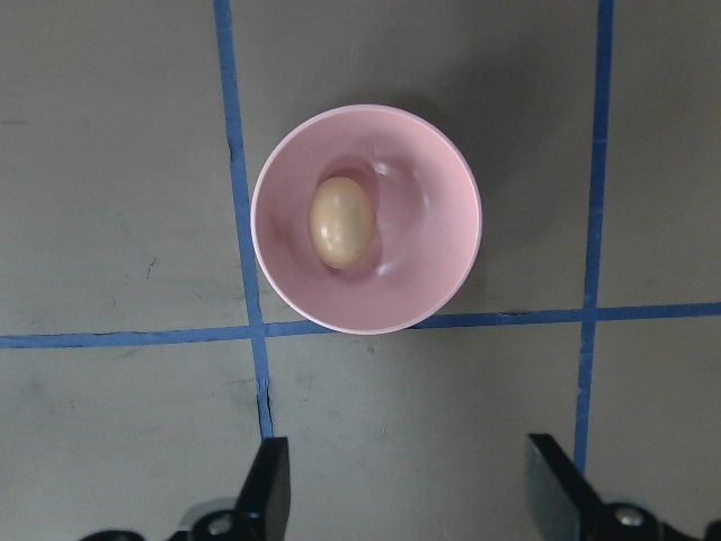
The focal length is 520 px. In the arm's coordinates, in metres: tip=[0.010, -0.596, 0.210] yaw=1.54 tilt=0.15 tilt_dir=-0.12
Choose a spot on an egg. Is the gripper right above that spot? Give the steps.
Egg: pixel (341, 219)
Where the gripper would land: (386, 288)
Offset right in the picture: about -0.028 m
Offset up in the picture: about 0.046 m
Picture right, in the arm's axes = (cos(yaw), sin(yaw)) = (cos(1.54), sin(1.54)) = (0.031, 1.000)
Picture up, in the arm's axes = (-sin(yaw), cos(yaw)) = (-1.000, 0.031)
Move = offset right * picture right + offset up * picture up = -0.028 * (0.031, 1.000) + 0.046 * (-1.000, 0.031) = (-0.047, -0.027) m
Goal = tip + move = (0.010, -0.596) + (-0.047, -0.027) = (-0.037, -0.623) m
Length of the move = sqrt((-0.047)^2 + (-0.027)^2) = 0.054 m
Lined up (within 0.02 m)? 0.054 >= 0.02, so no
